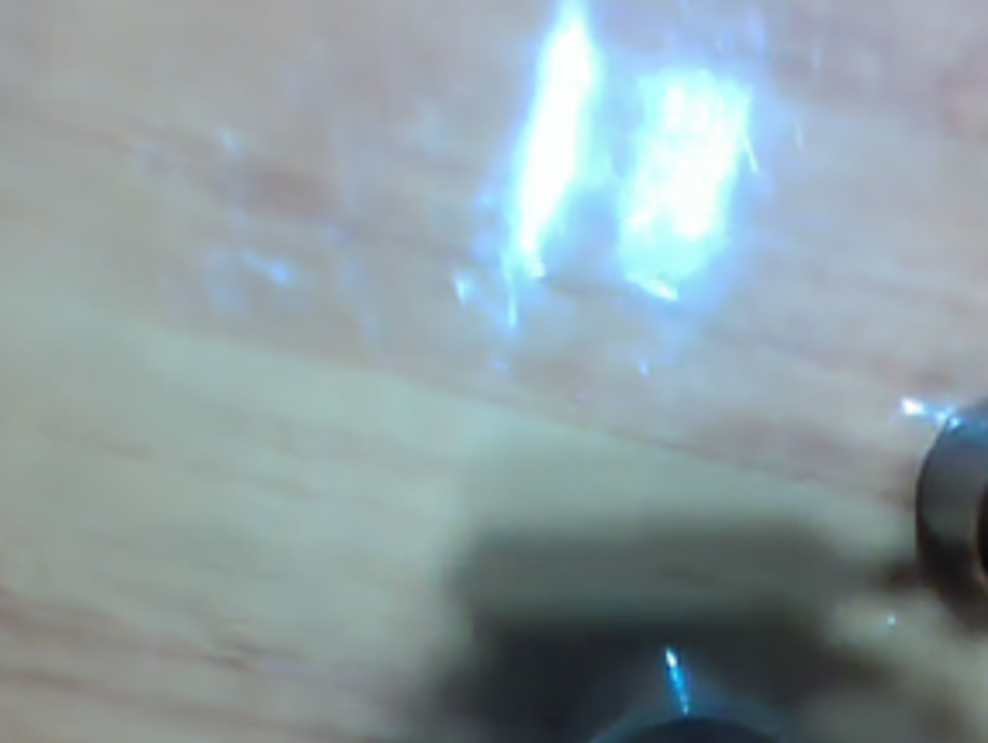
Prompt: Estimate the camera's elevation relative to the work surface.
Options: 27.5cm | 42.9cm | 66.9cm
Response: 42.9cm

